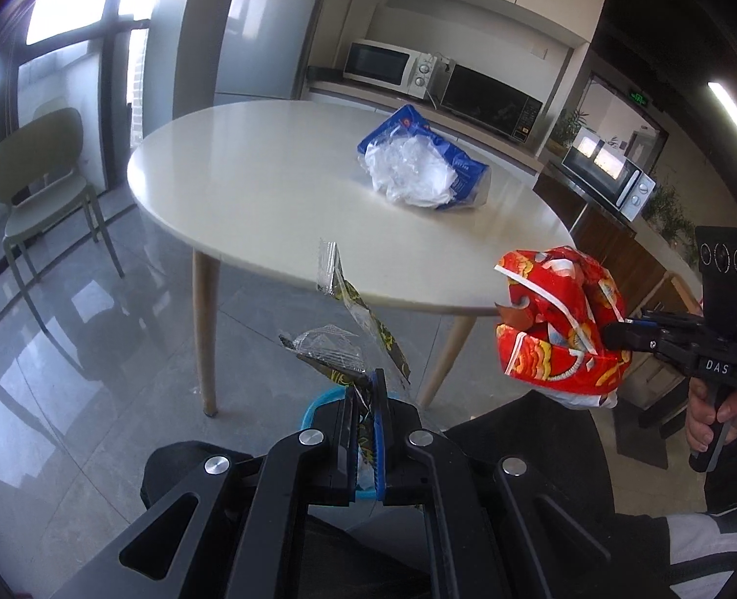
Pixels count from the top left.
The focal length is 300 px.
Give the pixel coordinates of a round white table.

column 272, row 190

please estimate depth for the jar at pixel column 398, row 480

The camera can't see the jar from here.

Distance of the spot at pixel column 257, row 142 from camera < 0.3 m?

No

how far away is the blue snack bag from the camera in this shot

The blue snack bag sits about 0.300 m away.

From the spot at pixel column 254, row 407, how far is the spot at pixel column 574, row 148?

I'd say 1.686 m.

